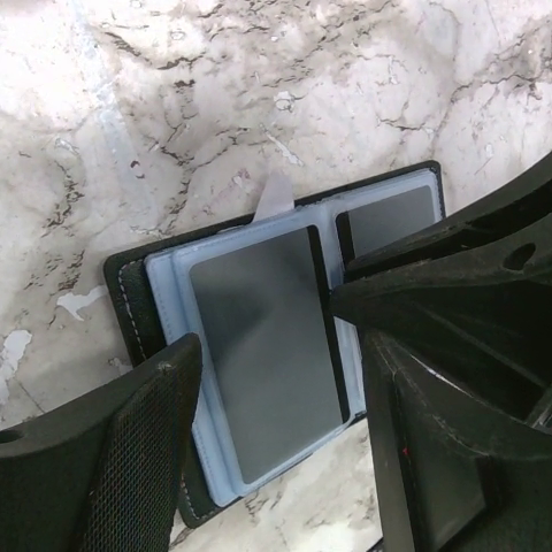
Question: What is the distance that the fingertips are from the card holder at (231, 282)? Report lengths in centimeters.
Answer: 3

